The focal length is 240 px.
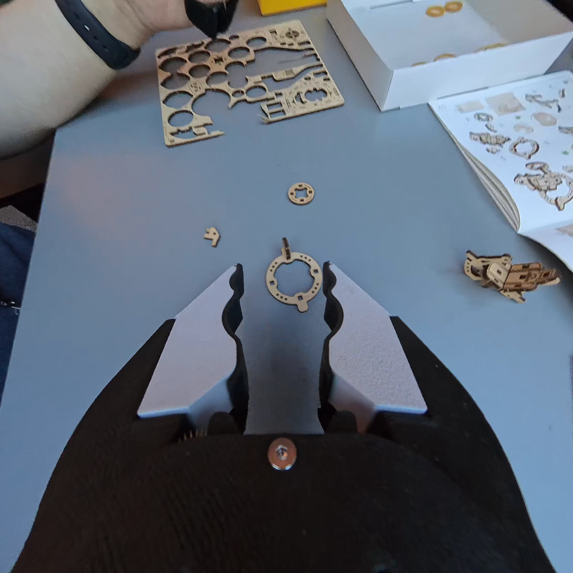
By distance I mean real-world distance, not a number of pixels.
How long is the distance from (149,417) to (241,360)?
0.028 metres

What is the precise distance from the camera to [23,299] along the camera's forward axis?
7.27 inches

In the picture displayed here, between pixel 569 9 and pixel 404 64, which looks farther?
pixel 569 9

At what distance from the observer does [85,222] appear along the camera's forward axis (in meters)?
0.208

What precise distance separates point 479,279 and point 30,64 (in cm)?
40.7

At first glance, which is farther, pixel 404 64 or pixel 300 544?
pixel 404 64

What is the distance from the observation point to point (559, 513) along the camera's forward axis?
123mm

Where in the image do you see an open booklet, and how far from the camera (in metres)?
[527, 155], 0.197 metres

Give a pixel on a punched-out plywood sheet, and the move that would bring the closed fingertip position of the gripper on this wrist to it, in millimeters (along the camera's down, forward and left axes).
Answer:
(248, 80), offset (-209, 106, 40)

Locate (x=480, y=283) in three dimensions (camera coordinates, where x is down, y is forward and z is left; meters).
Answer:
(-0.002, 0.160, -0.129)

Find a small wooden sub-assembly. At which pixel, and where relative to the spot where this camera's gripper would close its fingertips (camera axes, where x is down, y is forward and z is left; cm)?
[508, 274], offset (0.6, 0.0, -14.3)

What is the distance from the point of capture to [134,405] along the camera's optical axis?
0.063 m

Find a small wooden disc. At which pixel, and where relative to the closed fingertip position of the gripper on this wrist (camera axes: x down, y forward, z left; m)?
[301,193], offset (-0.066, 0.053, -0.014)

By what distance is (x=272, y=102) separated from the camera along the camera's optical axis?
246 millimetres

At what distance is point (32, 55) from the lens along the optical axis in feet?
0.678

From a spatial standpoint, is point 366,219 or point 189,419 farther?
point 366,219

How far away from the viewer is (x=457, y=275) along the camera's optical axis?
0.565 feet

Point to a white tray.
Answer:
[434, 62]

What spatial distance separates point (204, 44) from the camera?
0.947ft

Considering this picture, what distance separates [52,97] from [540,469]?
1.533 ft

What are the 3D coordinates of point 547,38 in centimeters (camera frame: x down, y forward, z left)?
(-21.5, 20.8, -22.6)

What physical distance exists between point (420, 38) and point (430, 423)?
39.9cm
